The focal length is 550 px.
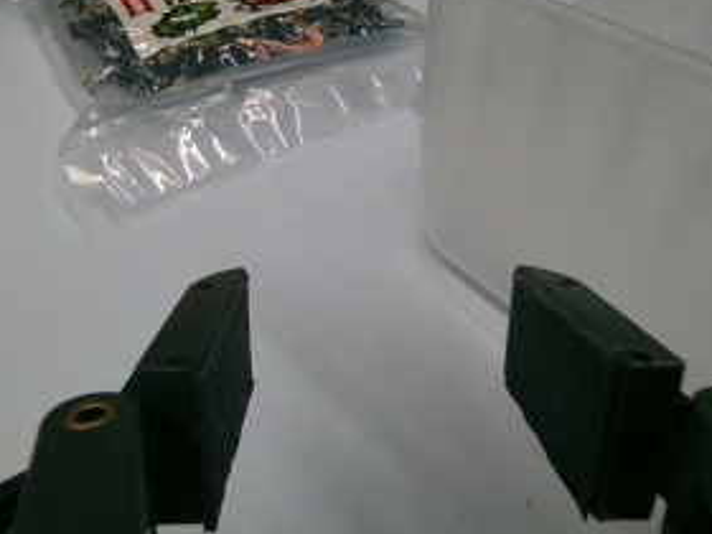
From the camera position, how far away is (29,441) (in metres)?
0.14

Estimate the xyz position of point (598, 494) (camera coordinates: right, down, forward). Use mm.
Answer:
(33, 31, 75)

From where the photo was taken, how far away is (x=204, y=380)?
6.8cm

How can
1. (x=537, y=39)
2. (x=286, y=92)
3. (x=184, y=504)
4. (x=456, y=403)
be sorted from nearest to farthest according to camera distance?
(x=184, y=504) → (x=537, y=39) → (x=456, y=403) → (x=286, y=92)

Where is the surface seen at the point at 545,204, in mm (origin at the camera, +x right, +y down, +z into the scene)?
(42, -14, 124)

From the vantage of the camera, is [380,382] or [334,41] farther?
[334,41]

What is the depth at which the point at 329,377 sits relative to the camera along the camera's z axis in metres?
0.15

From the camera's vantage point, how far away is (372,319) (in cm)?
16.7

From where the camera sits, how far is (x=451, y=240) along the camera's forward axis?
0.540 ft

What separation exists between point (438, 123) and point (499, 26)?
0.03 metres

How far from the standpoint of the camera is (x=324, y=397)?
0.15m

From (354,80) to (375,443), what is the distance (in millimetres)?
172

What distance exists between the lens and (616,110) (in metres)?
0.10

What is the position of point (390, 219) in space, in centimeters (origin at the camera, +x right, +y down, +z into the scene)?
(1.2, -1.6, 19.4)

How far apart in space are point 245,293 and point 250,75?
0.17 m

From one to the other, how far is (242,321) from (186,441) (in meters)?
0.03

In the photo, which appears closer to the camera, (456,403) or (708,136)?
(708,136)

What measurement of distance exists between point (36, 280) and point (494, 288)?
146mm

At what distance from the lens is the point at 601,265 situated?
0.397 ft

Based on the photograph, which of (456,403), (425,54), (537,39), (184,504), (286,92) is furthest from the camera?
(286,92)

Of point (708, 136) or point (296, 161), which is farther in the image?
point (296, 161)

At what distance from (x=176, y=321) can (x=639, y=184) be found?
84 mm

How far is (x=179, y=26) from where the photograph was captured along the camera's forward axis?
0.26 meters
